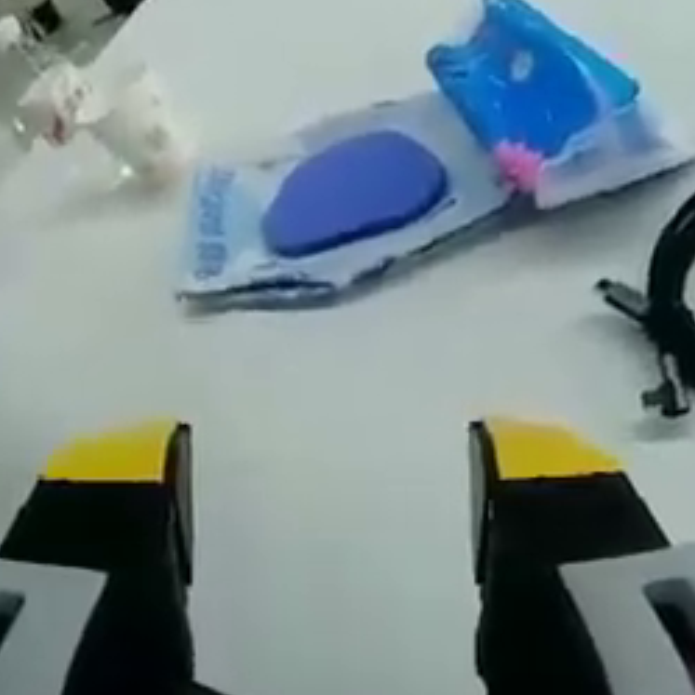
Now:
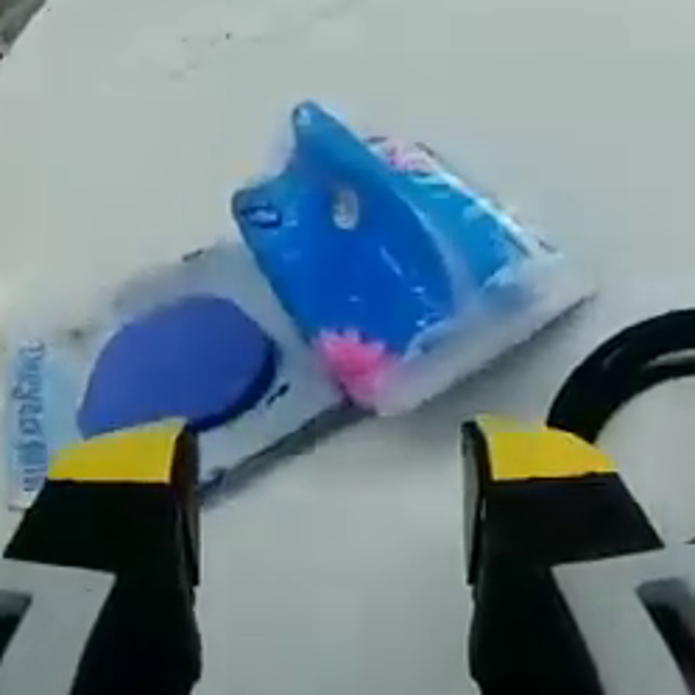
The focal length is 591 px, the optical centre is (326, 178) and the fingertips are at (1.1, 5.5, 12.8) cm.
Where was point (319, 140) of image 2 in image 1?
[505, 15]
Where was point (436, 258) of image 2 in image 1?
[591, 94]
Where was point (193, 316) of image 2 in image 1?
[377, 147]
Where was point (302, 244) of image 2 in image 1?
[483, 89]
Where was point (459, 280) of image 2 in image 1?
[606, 106]
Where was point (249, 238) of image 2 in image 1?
[441, 82]
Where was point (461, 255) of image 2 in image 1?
[609, 94]
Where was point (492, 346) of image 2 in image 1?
[624, 173]
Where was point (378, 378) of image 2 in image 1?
[539, 175]
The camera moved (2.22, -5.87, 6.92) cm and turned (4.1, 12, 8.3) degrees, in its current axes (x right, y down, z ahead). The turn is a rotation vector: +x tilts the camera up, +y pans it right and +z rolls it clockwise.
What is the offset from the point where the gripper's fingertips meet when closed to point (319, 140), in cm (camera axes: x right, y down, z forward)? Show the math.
Match in image 1: (505, 15)
Lens distortion: too large to triangulate
Depth ≈ 24.4 cm
Right of the camera = (x − centre x) × depth ÷ focal length = (319 − 326) × 24.4 ÷ 591 = -0.3 cm
Down from the camera = (y − centre y) × depth ÷ focal length = (140 − 178) × 24.4 ÷ 591 = -1.6 cm
From the fingertips = (right, down, depth) − fingertips = (-0.3, -1.6, 24.4) − (1.1, 5.5, 12.8) = (-1.4, -7.1, 11.6) cm
Between the fingers? no
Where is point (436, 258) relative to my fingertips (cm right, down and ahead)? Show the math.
Match in image 1: (591, 94)
Lens distortion: too large to triangulate
Depth ≈ 19.5 cm
Right of the camera = (x − centre x) × depth ÷ focal length = (436 − 326) × 19.5 ÷ 591 = 3.6 cm
Down from the camera = (y − centre y) × depth ÷ focal length = (258 − 178) × 19.5 ÷ 591 = 2.6 cm
From the fingertips = (right, down, depth) − fingertips = (3.6, 2.6, 19.5) − (1.1, 5.5, 12.8) = (2.5, -2.9, 6.7) cm
Between the fingers? no
